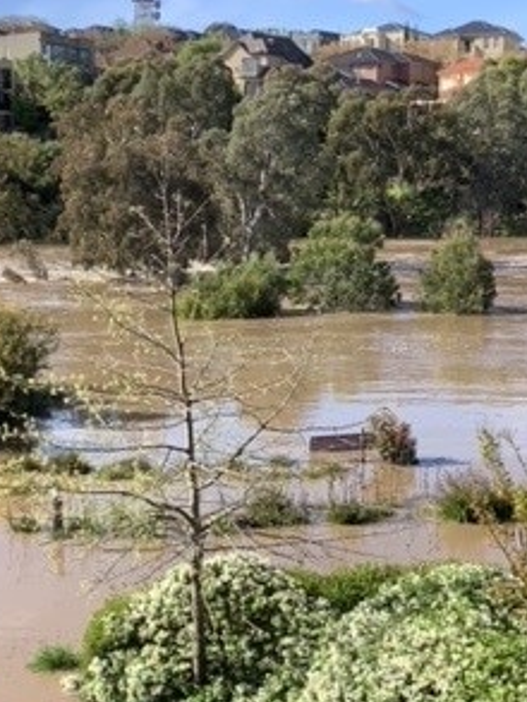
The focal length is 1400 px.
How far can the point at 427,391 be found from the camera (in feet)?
104

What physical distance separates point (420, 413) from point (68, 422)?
7247mm

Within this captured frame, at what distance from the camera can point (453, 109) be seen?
74122 millimetres

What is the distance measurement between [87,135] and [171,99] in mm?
15090

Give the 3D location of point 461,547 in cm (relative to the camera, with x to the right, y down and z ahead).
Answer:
(257, 255, 1808)

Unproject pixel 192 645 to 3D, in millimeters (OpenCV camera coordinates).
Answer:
(-623, 2596, 12175)

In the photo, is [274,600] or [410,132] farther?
[410,132]

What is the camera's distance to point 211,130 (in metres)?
64.1

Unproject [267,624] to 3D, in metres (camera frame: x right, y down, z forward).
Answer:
(0.03, 2.45, 12.45)

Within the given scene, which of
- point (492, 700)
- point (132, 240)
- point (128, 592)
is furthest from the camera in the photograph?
point (132, 240)

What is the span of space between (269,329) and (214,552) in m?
28.2

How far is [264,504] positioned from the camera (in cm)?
1855

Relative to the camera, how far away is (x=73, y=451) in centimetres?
2319

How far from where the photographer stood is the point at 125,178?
51.4 metres

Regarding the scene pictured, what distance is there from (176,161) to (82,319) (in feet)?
29.0

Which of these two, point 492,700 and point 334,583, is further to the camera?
point 334,583

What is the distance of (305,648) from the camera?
39.8 feet

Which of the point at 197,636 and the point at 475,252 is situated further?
the point at 475,252

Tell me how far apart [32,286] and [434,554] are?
124ft

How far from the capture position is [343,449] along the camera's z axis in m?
24.1

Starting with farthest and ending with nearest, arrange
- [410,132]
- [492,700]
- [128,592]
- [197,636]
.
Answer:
[410,132], [128,592], [197,636], [492,700]

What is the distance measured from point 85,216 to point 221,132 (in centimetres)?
1390

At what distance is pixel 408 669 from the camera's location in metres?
10.5
